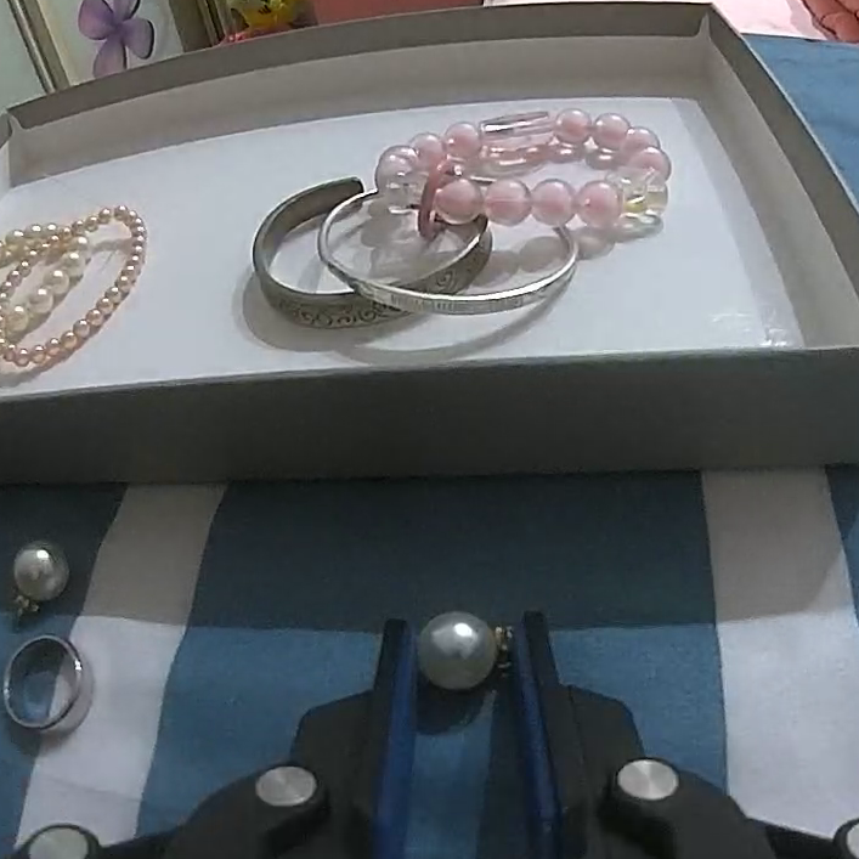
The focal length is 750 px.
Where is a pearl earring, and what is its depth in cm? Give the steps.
Location: (453, 653)
Edges: (459, 611), (459, 693)
Apparent span = 693 − 611 = 82 px
True span ≈ 1.4 cm
Distance = focal length × true span / apparent span = 750 × 1.4 / 82 = 12.8 cm
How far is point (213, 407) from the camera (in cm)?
13.7
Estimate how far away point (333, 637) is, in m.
0.14
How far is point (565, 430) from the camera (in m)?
0.14
